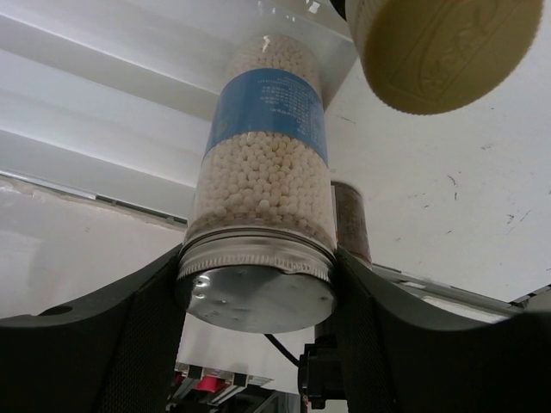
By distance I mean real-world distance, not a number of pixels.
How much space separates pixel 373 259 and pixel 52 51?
13.69 inches

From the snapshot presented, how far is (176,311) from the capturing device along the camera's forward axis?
122 millimetres

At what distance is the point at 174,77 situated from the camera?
8.82 inches

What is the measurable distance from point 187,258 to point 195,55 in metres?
0.156

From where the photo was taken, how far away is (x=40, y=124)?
10.33 inches

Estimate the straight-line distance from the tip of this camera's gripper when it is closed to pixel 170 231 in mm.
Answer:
237

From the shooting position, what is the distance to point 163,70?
0.726 ft

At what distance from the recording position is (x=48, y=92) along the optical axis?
0.239 m

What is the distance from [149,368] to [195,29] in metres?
0.186

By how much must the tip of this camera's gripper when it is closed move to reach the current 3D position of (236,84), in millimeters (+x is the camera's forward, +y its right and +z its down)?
(11, -12, -77)

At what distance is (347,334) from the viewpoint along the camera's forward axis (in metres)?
0.110

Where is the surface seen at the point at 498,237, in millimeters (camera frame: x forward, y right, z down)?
(342, 228, 26)

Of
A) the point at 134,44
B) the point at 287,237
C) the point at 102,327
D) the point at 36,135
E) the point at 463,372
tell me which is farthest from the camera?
the point at 36,135

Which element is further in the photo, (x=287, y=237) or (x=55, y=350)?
(x=287, y=237)

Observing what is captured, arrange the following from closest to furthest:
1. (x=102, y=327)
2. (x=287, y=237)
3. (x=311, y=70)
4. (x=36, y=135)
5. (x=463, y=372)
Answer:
(x=463, y=372) < (x=102, y=327) < (x=287, y=237) < (x=311, y=70) < (x=36, y=135)

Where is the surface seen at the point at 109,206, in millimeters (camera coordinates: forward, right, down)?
(342, -169, -5)

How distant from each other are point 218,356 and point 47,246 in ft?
1.412

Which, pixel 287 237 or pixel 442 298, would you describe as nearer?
pixel 287 237

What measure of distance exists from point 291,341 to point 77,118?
0.472 metres

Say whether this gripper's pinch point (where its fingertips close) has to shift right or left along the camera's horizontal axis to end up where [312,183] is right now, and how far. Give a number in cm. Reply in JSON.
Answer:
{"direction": "right", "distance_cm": 2.0}

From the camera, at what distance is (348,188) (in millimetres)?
296

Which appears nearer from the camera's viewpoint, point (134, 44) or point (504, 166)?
point (134, 44)

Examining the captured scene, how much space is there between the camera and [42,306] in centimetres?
54.3

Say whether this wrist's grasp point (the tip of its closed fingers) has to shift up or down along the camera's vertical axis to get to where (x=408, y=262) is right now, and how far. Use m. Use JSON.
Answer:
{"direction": "down", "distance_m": 0.043}

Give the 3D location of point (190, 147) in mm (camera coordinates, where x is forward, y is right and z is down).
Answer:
(272, -69, -52)

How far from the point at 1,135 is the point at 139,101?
0.125 meters

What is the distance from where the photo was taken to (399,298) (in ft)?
0.280
